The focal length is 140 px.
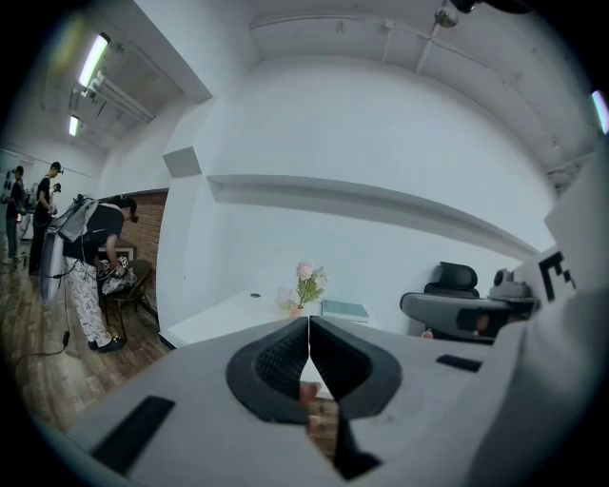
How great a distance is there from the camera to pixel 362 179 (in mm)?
703

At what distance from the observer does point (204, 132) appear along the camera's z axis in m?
0.717

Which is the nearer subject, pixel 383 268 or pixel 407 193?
pixel 407 193

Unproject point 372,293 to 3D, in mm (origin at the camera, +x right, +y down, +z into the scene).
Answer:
(418, 314, 821)

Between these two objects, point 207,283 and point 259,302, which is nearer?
point 259,302

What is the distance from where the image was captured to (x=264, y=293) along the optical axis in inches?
34.26

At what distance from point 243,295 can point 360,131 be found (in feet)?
4.009

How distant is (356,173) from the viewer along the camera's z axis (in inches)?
27.89

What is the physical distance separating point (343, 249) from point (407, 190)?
501mm

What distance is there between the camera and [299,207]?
0.903 m

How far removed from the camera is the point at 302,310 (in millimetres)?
482

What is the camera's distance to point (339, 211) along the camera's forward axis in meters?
0.867

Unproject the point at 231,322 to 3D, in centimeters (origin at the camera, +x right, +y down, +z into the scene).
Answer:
(-29.6, 32.1, 49.6)

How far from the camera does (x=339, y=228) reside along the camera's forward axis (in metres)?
0.863

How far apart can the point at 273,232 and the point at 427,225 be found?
3.382 ft

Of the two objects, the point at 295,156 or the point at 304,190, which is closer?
the point at 295,156

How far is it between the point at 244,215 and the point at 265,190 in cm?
23.2

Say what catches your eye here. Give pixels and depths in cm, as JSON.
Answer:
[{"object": "flowers", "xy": [306, 281], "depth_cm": 48.1}]
